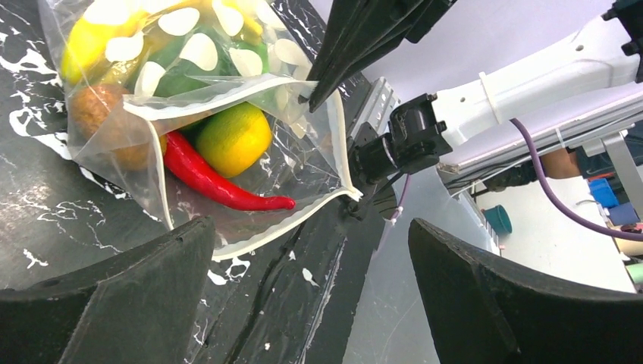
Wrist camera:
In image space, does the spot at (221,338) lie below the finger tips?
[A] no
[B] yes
[B]
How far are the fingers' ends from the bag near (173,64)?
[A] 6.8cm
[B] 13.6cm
[B]
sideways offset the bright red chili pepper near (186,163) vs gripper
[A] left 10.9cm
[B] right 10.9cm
[A]
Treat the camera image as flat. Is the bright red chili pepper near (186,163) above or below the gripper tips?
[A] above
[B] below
[A]
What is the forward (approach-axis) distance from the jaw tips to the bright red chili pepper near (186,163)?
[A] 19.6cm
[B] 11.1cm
[B]
